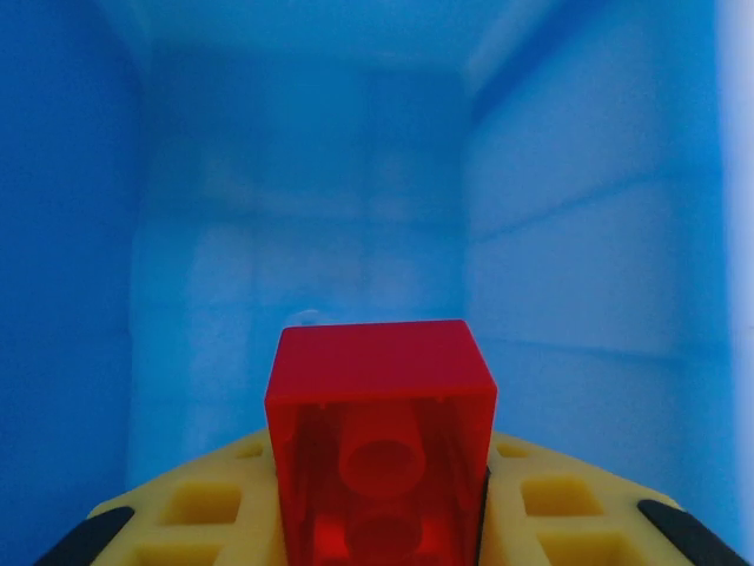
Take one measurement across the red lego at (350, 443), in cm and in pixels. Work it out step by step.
Physical size ≈ 2.9 cm
Edge pixels: (272, 443), (489, 443)
Apparent size = 489 − 272 = 217 px
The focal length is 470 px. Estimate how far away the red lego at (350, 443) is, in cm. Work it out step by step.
Distance = focal length × physical size ÷ apparent size = 470 × 2.9 ÷ 217 = 6.3 cm
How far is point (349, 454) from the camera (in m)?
0.062
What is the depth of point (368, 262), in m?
0.179
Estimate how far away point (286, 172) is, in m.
0.175
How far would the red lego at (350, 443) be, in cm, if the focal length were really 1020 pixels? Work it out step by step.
Distance = focal length × physical size ÷ apparent size = 1020 × 2.9 ÷ 217 = 13.6 cm
